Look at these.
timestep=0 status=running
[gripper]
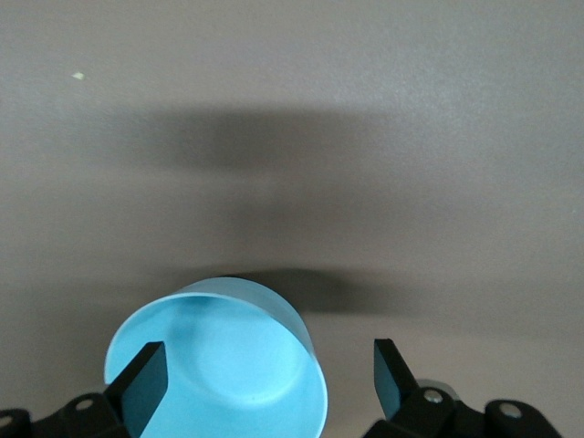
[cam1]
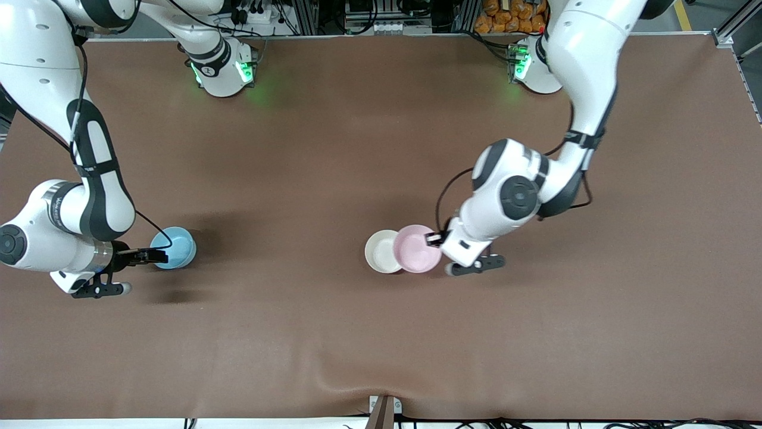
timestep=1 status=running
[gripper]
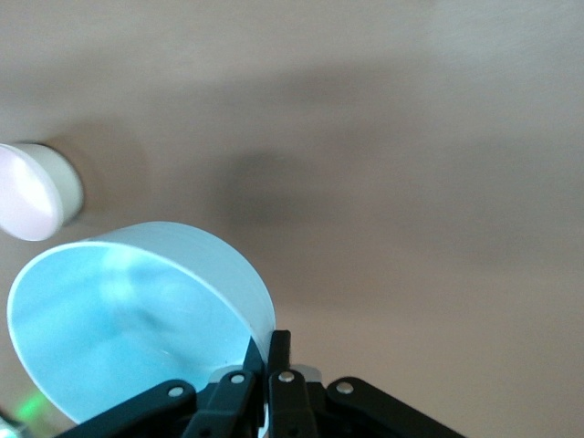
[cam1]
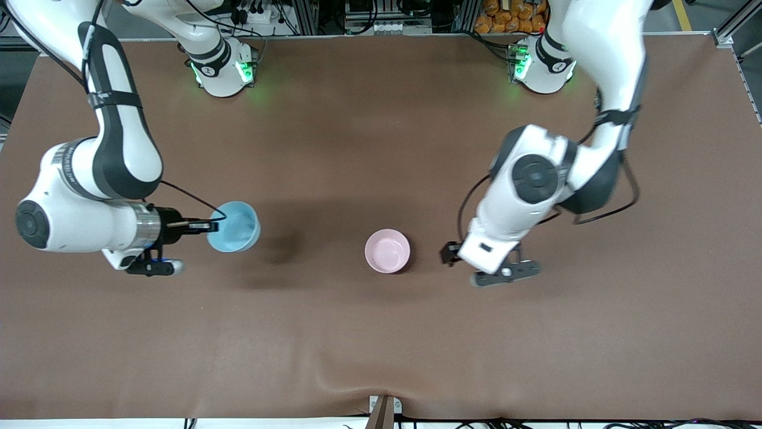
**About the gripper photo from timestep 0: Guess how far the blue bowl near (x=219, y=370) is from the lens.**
Approximately 235 millimeters.

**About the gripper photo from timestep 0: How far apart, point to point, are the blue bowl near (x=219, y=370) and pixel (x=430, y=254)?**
Approximately 155 millimeters.

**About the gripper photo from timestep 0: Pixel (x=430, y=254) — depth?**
Approximately 202 millimeters.

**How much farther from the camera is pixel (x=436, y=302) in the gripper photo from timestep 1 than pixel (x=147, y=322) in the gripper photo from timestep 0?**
151 millimeters.

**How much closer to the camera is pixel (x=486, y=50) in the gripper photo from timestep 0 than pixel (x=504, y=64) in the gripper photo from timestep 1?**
87 millimeters.

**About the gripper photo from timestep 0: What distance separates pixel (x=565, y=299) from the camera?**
Approximately 200 millimeters.

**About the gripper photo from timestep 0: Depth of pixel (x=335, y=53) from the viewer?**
Approximately 182 millimeters.

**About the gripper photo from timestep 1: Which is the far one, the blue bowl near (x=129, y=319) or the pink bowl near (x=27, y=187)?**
The pink bowl.

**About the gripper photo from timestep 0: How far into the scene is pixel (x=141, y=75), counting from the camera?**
Approximately 195 millimeters.

